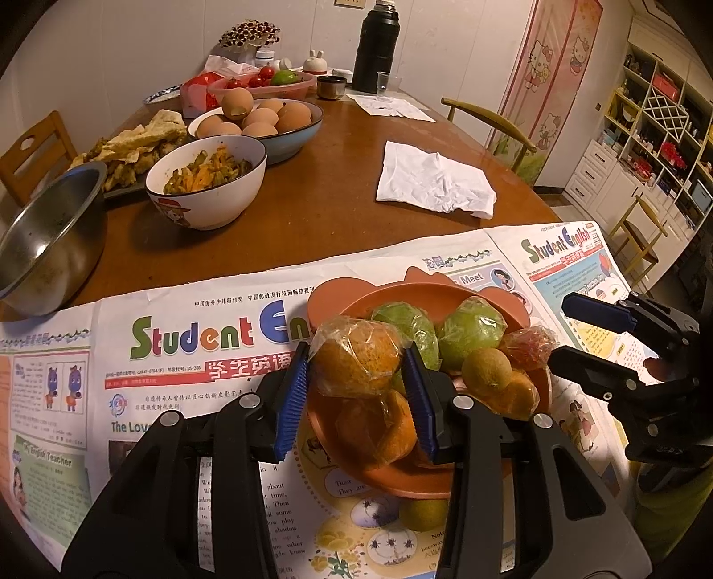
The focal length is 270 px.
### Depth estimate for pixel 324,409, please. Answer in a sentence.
That's 12.3 cm.

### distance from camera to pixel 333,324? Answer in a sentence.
That's 11.1 cm.

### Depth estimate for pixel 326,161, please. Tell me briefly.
About 32.5 cm from the camera.

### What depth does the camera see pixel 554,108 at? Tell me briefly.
129.8 cm.

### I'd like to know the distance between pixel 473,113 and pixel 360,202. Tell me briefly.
109.3 cm or so.

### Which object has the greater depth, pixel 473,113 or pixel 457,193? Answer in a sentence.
Pixel 473,113, it's more distant.

